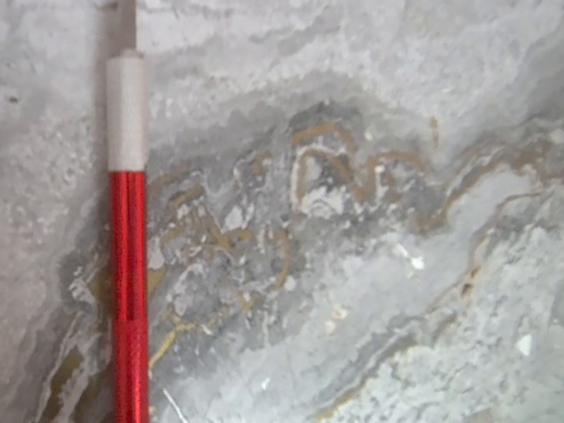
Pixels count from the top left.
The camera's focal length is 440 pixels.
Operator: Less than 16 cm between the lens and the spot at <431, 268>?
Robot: Yes
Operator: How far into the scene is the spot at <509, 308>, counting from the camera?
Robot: About 14.5 cm
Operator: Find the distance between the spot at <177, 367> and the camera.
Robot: About 9.3 cm
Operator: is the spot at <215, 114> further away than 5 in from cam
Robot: No
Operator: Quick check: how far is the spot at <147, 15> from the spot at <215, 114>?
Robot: About 2.3 cm
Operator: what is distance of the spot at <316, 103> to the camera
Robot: About 10.9 cm
